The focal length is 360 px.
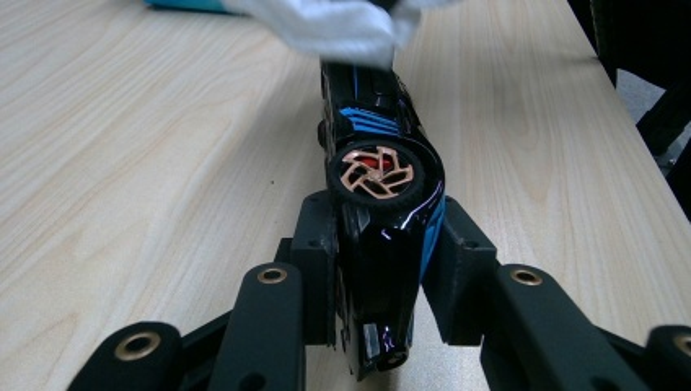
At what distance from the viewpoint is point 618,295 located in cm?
13.6

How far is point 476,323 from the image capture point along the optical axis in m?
0.075

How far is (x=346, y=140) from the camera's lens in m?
0.076

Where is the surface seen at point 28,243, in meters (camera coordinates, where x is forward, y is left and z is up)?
(0.137, 0.124, -0.019)

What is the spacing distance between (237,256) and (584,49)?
0.303 meters

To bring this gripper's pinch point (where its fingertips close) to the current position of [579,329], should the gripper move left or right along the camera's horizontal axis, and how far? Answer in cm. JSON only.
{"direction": "right", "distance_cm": 2.6}

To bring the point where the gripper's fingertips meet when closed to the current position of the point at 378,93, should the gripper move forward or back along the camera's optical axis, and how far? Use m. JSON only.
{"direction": "back", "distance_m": 0.027}

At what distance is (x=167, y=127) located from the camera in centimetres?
18.7

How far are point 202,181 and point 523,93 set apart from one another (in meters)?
0.201

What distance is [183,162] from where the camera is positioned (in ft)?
0.560

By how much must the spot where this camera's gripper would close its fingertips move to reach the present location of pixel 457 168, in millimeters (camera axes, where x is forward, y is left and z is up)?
(64, -46, 21)

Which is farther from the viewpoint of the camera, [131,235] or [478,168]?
[478,168]

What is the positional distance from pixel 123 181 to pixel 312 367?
4.71 inches

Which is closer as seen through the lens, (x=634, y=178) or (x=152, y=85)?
(x=634, y=178)

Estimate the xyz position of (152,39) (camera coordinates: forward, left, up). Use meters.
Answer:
(0.247, 0.136, 0.110)

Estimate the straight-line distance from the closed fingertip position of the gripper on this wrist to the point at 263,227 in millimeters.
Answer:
56

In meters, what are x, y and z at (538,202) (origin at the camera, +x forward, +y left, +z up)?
(0.166, -0.091, -0.003)

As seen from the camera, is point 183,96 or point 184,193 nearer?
point 184,193

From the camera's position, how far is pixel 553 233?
15.4 cm

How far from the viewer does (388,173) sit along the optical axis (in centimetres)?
6.9

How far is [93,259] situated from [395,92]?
0.421 ft

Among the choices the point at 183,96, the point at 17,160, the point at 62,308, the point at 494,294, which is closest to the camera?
the point at 494,294

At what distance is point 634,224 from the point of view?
0.160 metres

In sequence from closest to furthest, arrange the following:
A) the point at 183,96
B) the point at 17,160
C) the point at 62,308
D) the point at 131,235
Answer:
the point at 62,308 → the point at 131,235 → the point at 17,160 → the point at 183,96

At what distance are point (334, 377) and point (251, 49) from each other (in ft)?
0.714

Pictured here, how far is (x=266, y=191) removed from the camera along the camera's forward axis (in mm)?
161
